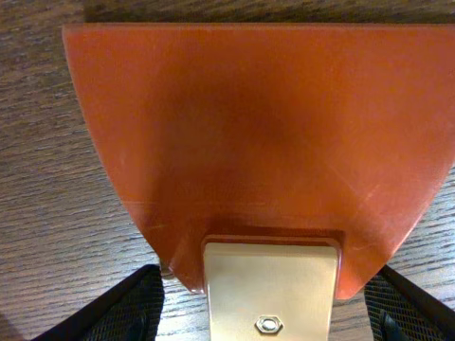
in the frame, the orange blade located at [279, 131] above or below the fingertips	above
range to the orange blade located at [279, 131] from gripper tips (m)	0.049
